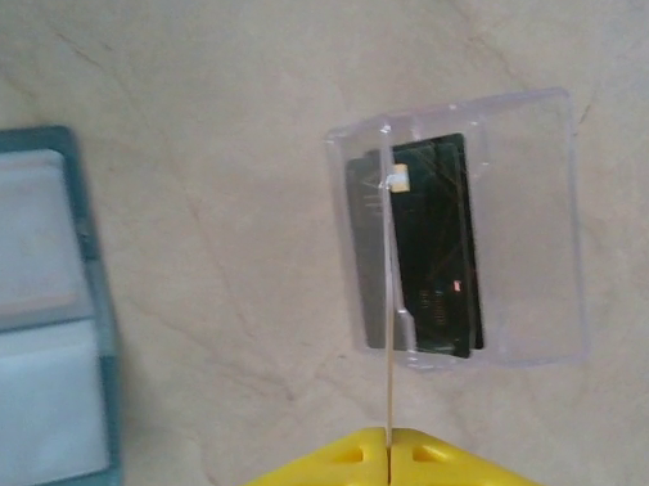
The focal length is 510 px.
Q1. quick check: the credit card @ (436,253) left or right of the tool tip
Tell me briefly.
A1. Compared with the jaws, the credit card @ (436,253) is off to the right.

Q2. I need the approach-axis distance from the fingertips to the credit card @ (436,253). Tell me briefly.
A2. The along-axis distance from the fingertips to the credit card @ (436,253) works out to 111 mm.

